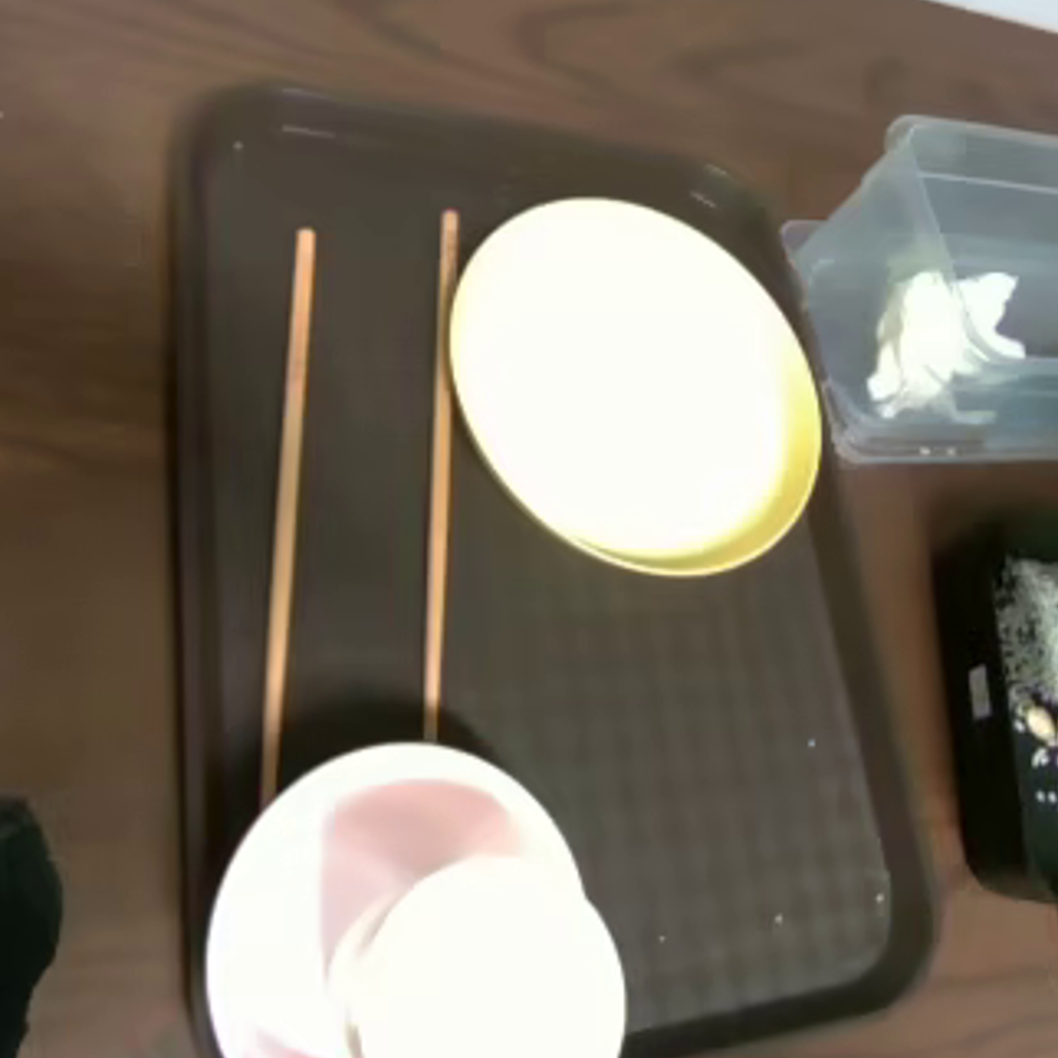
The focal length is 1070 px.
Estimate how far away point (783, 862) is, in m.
0.438
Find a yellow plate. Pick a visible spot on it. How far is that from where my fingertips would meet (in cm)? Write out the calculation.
Where the fingertips would meet: pixel (542, 863), depth ~ 9.5 cm
Yellow plate: pixel (629, 366), depth ~ 49.4 cm
Ahead = object depth - fingertip depth = 49.4 - 9.5 = 39.9 cm
Right of the fingertips ~ 3.6 cm
Down from the fingertips ~ -8.8 cm
Total distance = sqrt(ahead**2 + right**2 + down**2) = sqrt(39.9**2 + 3.6**2 + (-8.8)**2) = 41.0 cm
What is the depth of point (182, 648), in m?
0.372
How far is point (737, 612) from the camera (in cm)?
47.3
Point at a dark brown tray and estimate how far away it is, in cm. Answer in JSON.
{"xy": [671, 698], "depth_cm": 44.5}
